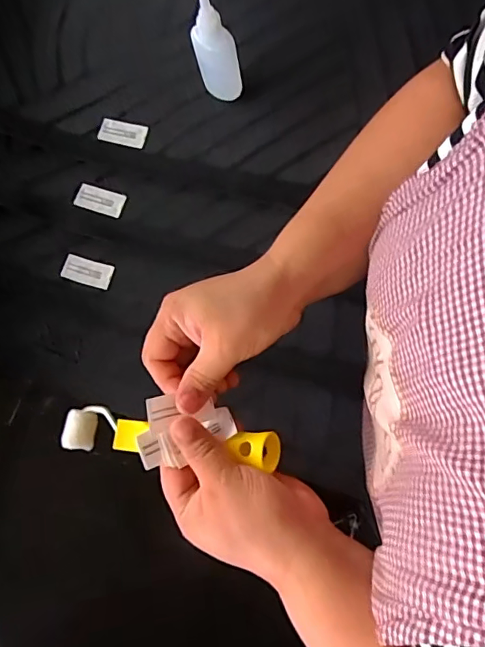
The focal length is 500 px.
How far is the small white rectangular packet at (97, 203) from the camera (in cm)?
52.4
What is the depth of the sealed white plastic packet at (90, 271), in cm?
51.3
